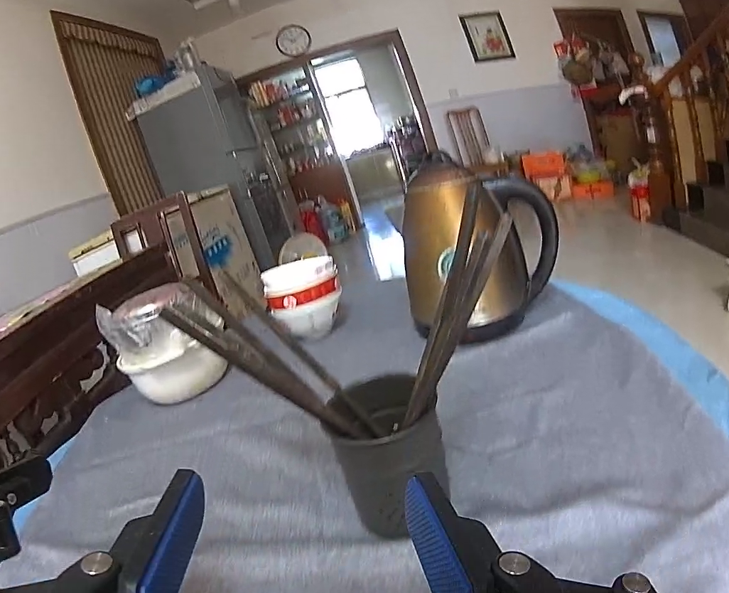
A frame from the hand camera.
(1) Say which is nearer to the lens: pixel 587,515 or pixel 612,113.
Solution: Pixel 587,515
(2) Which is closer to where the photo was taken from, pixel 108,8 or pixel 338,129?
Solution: Pixel 108,8
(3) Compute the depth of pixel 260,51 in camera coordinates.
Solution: Roughly 4.09 m
